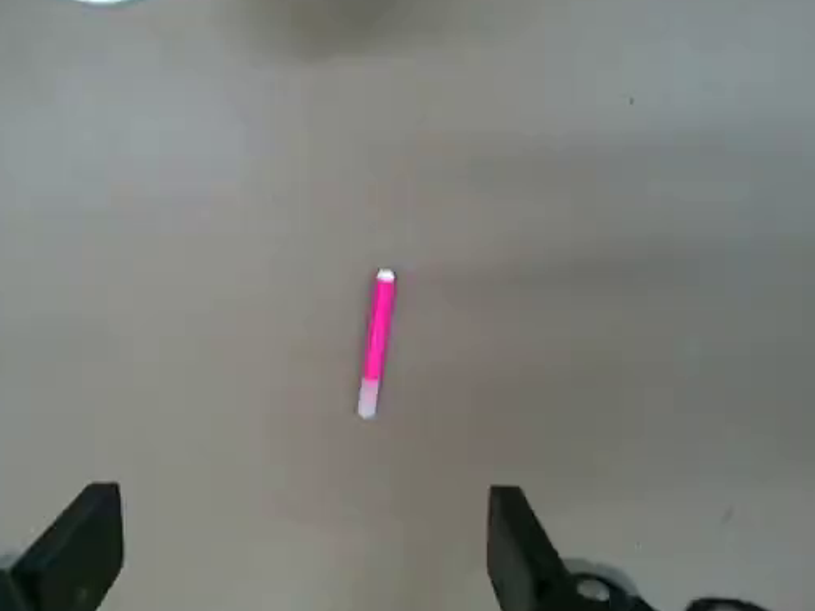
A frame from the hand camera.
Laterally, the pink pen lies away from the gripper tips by 3.0 cm right.
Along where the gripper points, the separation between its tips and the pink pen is 37.6 cm.
